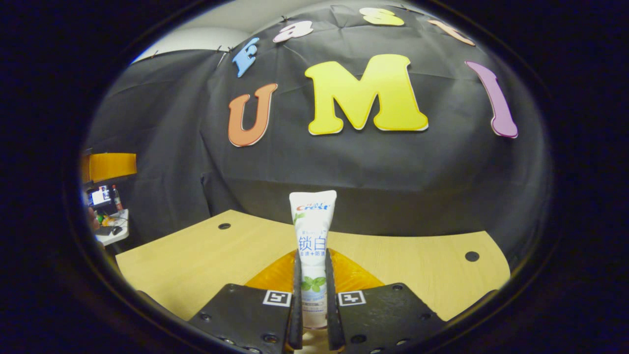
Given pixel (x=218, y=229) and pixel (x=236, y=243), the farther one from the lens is pixel (x=218, y=229).
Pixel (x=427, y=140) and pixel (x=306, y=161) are 38.1 centimetres apart.
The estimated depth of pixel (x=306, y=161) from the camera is 50.8 centimetres.
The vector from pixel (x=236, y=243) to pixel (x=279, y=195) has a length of 25.2 centimetres.
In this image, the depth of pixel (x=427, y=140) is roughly 34.5 centimetres.
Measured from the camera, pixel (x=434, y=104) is 30.8 centimetres away.
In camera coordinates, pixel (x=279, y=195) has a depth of 56.7 centimetres.
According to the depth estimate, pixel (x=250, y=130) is 61.6 centimetres from the camera.
